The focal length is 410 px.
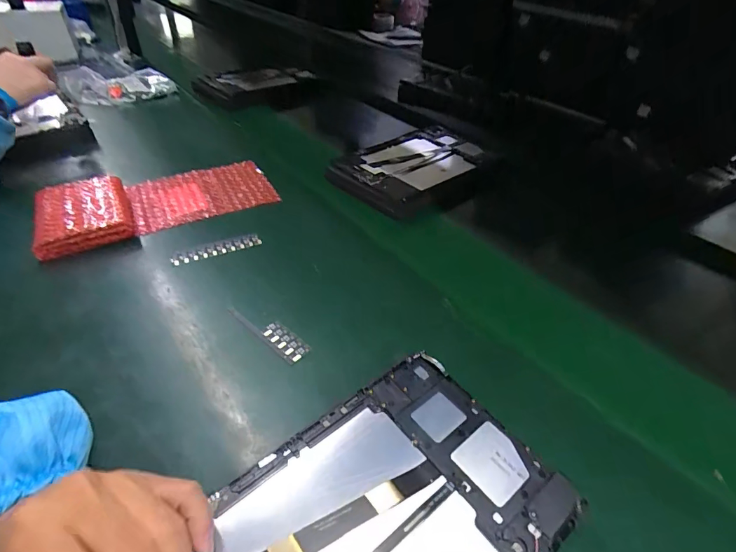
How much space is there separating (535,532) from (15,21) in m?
1.333

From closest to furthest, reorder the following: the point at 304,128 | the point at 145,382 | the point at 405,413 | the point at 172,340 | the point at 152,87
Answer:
the point at 405,413 < the point at 145,382 < the point at 172,340 < the point at 152,87 < the point at 304,128

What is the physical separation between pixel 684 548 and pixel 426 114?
0.774 m

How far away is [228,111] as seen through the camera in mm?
850

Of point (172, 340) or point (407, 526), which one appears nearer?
point (407, 526)

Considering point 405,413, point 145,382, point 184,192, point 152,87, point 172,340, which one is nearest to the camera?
point 405,413

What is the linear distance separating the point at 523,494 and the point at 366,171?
17.42 inches

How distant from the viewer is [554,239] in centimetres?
105.1

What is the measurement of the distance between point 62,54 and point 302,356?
41.37 inches

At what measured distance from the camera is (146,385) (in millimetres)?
337

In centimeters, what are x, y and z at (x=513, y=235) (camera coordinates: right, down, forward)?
(37.1, -10.5, 104.0)

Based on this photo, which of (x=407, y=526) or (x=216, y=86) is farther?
(x=216, y=86)

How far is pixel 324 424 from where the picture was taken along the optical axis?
28.5 centimetres

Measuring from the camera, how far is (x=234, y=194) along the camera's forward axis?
1.805ft

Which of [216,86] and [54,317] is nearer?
[54,317]

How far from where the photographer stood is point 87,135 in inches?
25.46

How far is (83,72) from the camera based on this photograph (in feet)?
2.595

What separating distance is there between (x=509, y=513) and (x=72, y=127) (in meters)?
0.769

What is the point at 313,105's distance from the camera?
3.129 ft

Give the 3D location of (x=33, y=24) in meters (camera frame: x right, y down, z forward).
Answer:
(-0.756, -0.569, 0.921)

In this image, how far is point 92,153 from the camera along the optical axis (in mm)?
641

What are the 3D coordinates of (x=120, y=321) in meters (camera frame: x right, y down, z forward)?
(-0.237, 0.044, 0.391)

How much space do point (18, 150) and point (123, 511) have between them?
61.2cm
